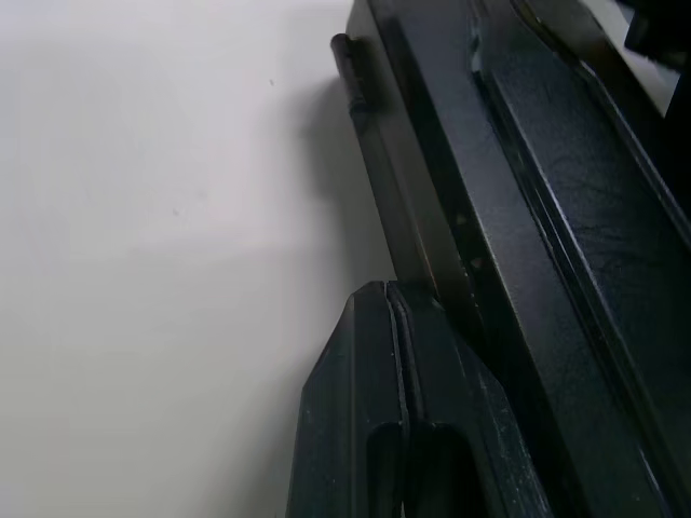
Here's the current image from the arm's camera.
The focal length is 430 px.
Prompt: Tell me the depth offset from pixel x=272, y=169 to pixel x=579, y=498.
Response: -6 centimeters

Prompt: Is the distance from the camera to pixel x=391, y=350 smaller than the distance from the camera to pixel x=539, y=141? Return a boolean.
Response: True

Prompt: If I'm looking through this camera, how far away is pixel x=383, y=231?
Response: 11 centimeters

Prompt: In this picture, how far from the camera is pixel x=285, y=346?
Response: 10 centimeters

